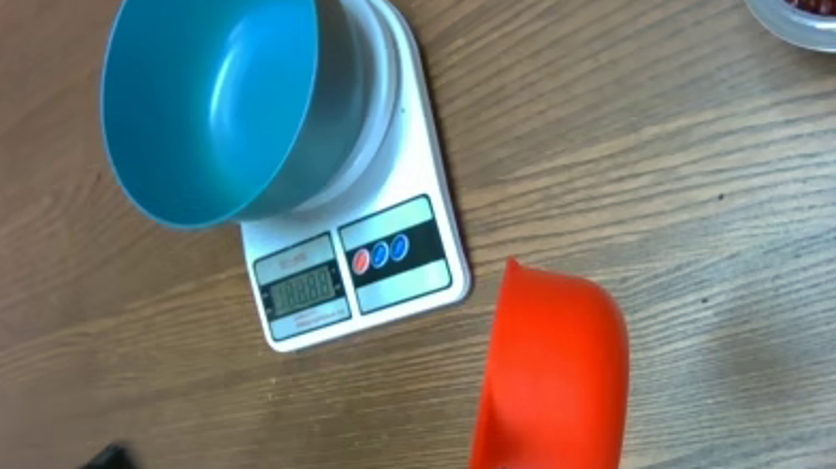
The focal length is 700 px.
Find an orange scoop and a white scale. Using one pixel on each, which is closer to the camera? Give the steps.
Orange scoop: pixel (555, 384), depth ≈ 13.3 cm
White scale: pixel (357, 263), depth ≈ 41.6 cm
Comparison: 13.3 < 41.6
Closer to the camera: orange scoop
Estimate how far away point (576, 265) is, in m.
0.371
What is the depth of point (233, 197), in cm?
42.3
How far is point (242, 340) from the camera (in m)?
0.484
